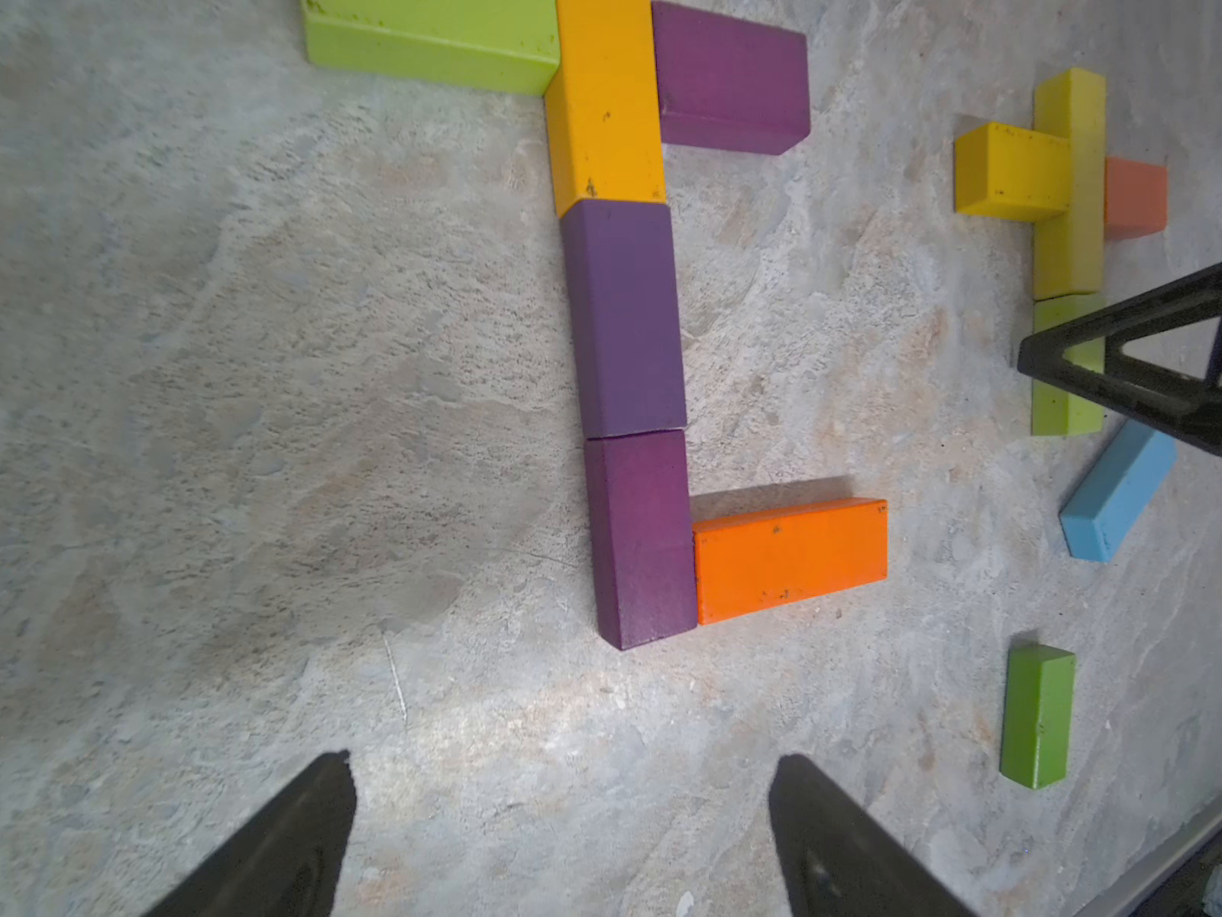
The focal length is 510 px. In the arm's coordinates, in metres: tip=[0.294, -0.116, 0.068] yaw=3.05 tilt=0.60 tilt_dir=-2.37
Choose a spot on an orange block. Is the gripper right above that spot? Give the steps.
Orange block: pixel (772, 558)
Going straight down, the gripper lands at: (487, 667)
Error right in the image ≈ 0.091 m
Error up in the image ≈ 0.024 m
Image right, in the arm's axes = (cos(yaw), sin(yaw)) = (cos(3.05), sin(3.05)) = (-0.996, 0.091)
Image up, in the arm's axes = (-sin(yaw), cos(yaw)) = (-0.091, -0.996)
Move = error right · image right + error up · image up = 0.091 · (-0.996, 0.091) + 0.024 · (-0.091, -0.996) = (-0.093, -0.016) m
Goal = tip + move = (0.294, -0.116) + (-0.093, -0.016) = (0.201, -0.132) m
Distance to move = √((-0.093)² + (-0.016)²) = 0.094 m
Lined up (within 0.02 m)? 0.094 ≥ 0.02, so no
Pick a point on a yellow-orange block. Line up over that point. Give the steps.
Yellow-orange block: pixel (604, 131)
Going straight down, the gripper lands at: (487, 667)
Error right in the image ≈ 0.027 m
Error up in the image ≈ 0.136 m
Image right, in the arm's axes = (cos(yaw), sin(yaw)) = (cos(3.05), sin(3.05)) = (-0.996, 0.091)
Image up, in the arm's axes = (-sin(yaw), cos(yaw)) = (-0.091, -0.996)
Move = error right · image right + error up · image up = 0.027 · (-0.996, 0.091) + 0.136 · (-0.091, -0.996) = (-0.039, -0.133) m
Goal = tip + move = (0.294, -0.116) + (-0.039, -0.133) = (0.255, -0.249) m
Distance to move = √((-0.039)² + (-0.133)²) = 0.139 m
Lined up before the move (within 0.02 m)? 0.139 ≥ 0.02, so no
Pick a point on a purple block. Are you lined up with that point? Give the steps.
Purple block: pixel (732, 65)
Going straight down, the gripper lands at: (487, 667)
Error right in the image ≈ 0.069 m
Error up in the image ≈ 0.163 m
Image right, in the arm's axes = (cos(yaw), sin(yaw)) = (cos(3.05), sin(3.05)) = (-0.996, 0.091)
Image up, in the arm's axes = (-sin(yaw), cos(yaw)) = (-0.091, -0.996)
Move = error right · image right + error up · image up = 0.069 · (-0.996, 0.091) + 0.163 · (-0.091, -0.996) = (-0.084, -0.156) m
Goal = tip + move = (0.294, -0.116) + (-0.084, -0.156) = (0.210, -0.272) m
Distance to move = √((-0.084)² + (-0.156)²) = 0.177 m
Lined up (within 0.02 m)? 0.177 ≥ 0.02, so no
